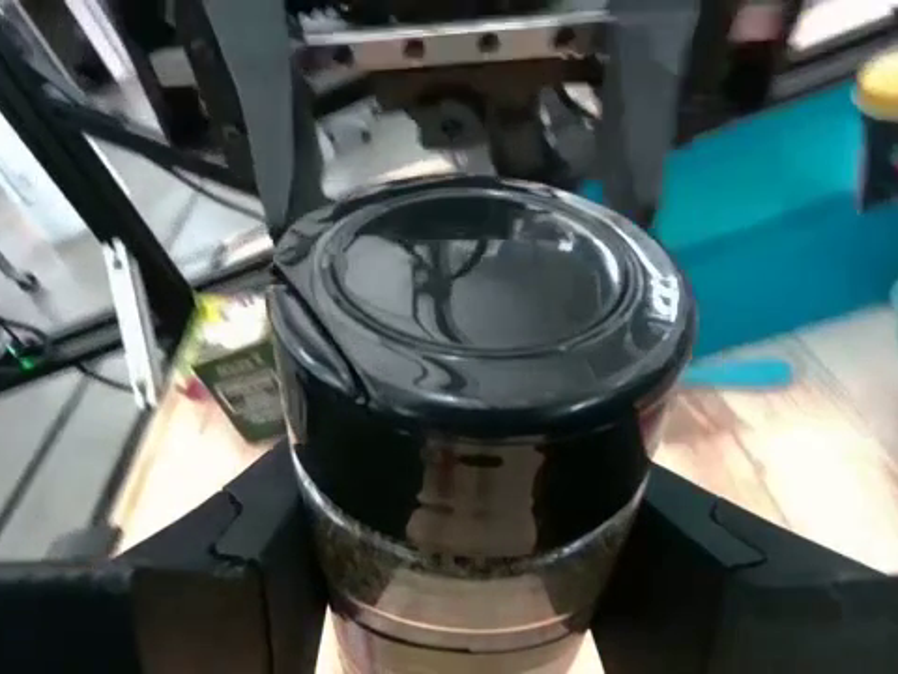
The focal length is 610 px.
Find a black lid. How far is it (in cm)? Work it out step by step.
Pixel: (481, 298)
Endpoints: (274, 306), (691, 306)
Span in the image = 691 - 274 = 417 px
Actual span ≈ 4.0 cm
Depth = focal length · actual span / span in the image = 610 · 4.0 / 417 = 5.9 cm
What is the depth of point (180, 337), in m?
0.577
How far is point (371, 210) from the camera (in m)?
0.072
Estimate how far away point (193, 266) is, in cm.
63.4
